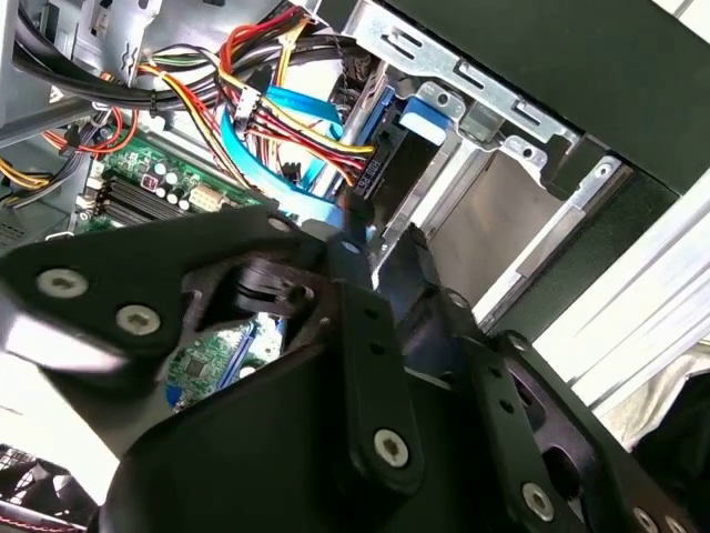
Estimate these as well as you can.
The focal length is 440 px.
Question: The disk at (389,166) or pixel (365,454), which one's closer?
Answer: Looks like pixel (365,454).

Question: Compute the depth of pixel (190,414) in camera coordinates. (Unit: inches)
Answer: 2.5 in.

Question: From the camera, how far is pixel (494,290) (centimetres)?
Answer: I'd estimate 17.5 cm.

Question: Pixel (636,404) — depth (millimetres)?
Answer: Maybe 689 mm.

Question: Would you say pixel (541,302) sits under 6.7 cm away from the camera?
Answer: No

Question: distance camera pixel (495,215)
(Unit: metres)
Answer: Roughly 0.258 m.

